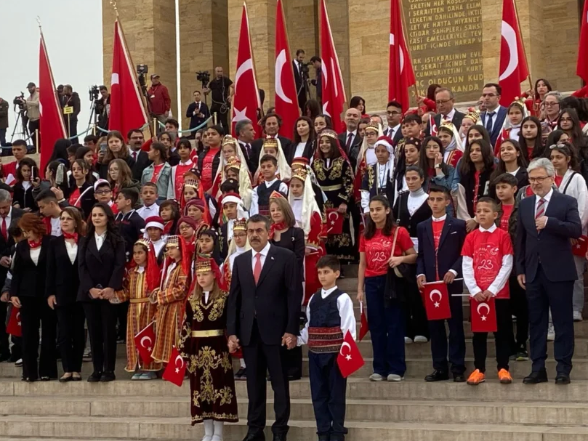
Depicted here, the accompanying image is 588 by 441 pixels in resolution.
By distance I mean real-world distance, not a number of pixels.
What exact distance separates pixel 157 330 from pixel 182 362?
1287mm

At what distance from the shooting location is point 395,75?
1755 centimetres

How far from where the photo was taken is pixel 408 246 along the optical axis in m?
11.5

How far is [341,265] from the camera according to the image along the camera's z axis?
13720 mm

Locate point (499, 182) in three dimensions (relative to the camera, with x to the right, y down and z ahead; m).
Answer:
(1.98, -0.36, 11.32)

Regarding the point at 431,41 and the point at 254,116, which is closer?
the point at 254,116

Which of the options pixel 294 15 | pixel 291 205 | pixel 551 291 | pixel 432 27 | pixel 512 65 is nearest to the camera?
pixel 551 291

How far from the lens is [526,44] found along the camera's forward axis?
67.7 ft

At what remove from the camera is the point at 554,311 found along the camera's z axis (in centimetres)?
1041

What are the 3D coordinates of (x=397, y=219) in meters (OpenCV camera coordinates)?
(1.09, -0.01, 12.37)

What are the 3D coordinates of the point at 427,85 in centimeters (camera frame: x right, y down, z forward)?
(259, -262, 2278)

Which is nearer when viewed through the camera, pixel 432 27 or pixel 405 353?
pixel 405 353

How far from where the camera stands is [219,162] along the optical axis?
47.3 feet

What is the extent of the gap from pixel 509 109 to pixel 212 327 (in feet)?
15.2

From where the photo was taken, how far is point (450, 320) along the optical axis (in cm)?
1110

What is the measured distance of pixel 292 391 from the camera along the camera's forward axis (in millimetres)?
11719

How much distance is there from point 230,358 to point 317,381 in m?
1.08

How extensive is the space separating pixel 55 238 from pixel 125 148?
3.12 meters

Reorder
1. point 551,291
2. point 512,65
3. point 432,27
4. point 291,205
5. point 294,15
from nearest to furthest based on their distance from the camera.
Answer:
point 551,291 → point 291,205 → point 512,65 → point 432,27 → point 294,15

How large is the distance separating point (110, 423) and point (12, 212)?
403cm

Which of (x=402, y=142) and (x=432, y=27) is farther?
(x=432, y=27)

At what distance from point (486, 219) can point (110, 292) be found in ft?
13.6

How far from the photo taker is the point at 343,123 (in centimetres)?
1779
